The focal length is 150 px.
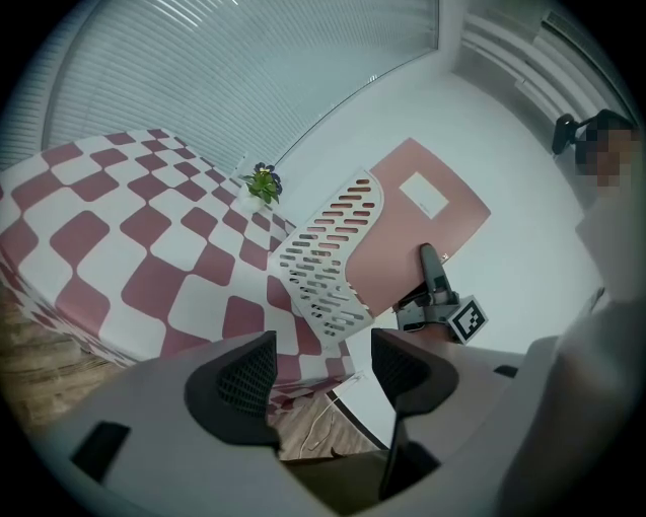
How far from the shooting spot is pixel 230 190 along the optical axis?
43.1 centimetres

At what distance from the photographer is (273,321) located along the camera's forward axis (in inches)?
10.03

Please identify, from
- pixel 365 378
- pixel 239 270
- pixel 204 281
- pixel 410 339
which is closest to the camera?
pixel 410 339

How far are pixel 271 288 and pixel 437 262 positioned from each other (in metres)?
0.32

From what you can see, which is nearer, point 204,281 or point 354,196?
point 204,281

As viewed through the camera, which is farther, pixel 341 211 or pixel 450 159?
pixel 450 159

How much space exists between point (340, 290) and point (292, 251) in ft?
0.45

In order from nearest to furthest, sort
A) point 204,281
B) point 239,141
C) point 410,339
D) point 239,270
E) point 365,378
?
point 410,339
point 204,281
point 239,270
point 239,141
point 365,378

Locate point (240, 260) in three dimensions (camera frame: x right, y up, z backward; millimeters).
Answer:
(-168, -3, -292)

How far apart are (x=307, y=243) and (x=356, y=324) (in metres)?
0.20

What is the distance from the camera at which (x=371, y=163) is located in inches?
33.74

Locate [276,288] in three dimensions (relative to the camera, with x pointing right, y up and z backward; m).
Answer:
(-0.101, -0.065, -0.322)

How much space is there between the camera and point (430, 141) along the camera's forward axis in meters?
0.71

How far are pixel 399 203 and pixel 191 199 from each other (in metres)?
0.44

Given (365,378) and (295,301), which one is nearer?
(295,301)

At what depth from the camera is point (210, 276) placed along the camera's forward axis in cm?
21.2

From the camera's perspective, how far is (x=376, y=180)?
0.27 meters

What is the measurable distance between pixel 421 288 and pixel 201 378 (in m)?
0.33

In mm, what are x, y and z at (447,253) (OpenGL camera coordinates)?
(225, 8, -231)

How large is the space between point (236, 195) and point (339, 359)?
55.9 centimetres

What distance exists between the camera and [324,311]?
1.013 feet

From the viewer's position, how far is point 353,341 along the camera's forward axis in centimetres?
89.1

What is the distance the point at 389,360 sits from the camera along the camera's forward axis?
0.07 m
